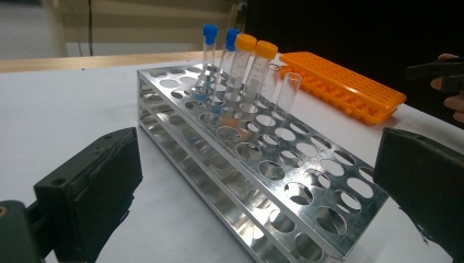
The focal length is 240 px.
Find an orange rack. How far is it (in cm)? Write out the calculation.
Location: (362, 98)
Edges: (288, 65), (391, 112)
Apparent size = sqrt((391 - 288)**2 + (112 - 65)**2) = 113 px
Actual size ~ 21.3 cm
Distance = focal length * actual size / apparent size = 240 * 21.3 / 113 = 45.2 cm
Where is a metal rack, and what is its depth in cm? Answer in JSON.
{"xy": [287, 189], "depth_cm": 15.5}
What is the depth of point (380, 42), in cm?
106.4
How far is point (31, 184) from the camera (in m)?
0.198
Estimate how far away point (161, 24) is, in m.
1.599
